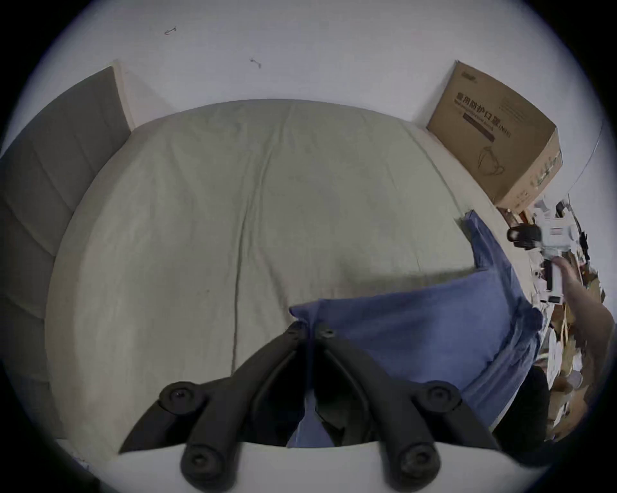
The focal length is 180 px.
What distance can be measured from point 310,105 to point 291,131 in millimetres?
293

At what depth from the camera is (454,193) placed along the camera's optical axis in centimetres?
41.0

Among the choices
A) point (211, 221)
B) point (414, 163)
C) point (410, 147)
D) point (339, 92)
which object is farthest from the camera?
point (339, 92)

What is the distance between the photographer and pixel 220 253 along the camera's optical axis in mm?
224

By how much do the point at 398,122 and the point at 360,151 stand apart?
1.665 feet

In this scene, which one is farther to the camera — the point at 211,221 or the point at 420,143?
the point at 420,143

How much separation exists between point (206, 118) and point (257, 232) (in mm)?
520

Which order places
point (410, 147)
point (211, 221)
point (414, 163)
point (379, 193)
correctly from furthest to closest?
point (410, 147) → point (414, 163) → point (379, 193) → point (211, 221)

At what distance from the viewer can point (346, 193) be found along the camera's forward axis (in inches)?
12.36

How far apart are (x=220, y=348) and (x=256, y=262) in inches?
4.51

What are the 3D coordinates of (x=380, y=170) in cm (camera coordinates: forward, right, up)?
(37.5, 16.3, 17.7)

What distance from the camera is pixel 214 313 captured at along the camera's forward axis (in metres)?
0.186

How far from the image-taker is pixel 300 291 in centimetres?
21.5

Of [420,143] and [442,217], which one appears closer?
[442,217]

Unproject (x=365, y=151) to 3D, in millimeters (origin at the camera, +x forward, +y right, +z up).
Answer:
(414, 146, 247)

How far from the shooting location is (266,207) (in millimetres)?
272

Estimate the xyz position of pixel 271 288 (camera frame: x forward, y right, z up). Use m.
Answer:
(0.212, -0.044, -0.050)

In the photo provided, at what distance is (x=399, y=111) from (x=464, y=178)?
1.599ft

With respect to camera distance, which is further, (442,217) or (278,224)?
(442,217)

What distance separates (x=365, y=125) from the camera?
0.523 metres

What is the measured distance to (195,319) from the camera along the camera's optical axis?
0.177 meters

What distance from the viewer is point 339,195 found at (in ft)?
1.009

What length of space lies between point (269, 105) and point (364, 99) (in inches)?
17.38
